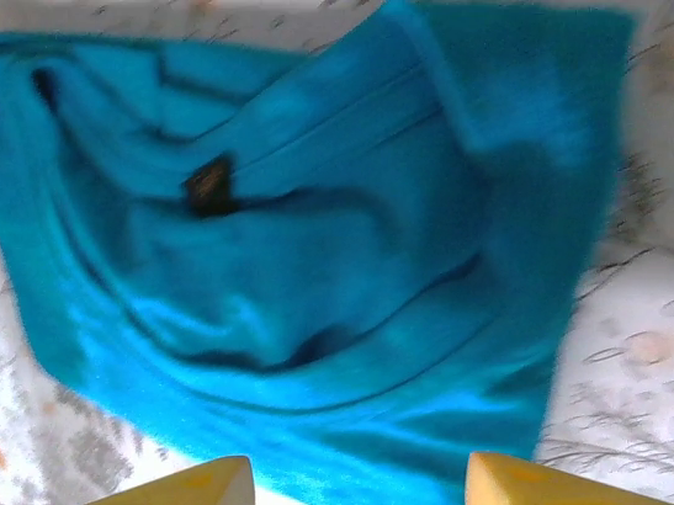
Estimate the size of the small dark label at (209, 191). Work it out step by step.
Real size: about 1.4 cm
Opposite edges: (206, 165), (213, 215)
Apparent size = sqrt((213 - 206)^2 + (215 - 165)^2) = 50 px
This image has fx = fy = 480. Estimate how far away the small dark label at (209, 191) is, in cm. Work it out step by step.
Distance = focal length * real size / apparent size = 480 * 1.4 / 50 = 13.4 cm
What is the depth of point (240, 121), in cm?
12.6
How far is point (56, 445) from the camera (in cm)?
34.1
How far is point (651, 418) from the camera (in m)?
0.126
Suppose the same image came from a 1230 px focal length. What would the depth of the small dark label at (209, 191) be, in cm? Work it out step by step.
Distance = focal length * real size / apparent size = 1230 * 1.4 / 50 = 34.4 cm
